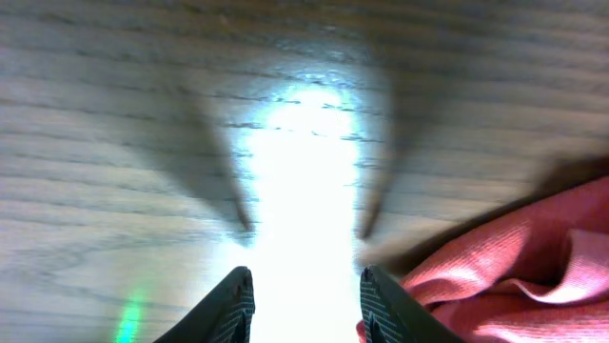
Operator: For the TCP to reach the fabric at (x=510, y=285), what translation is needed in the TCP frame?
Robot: To get to the fabric: 6.6 cm right, 0.3 cm down and 0.1 cm forward.
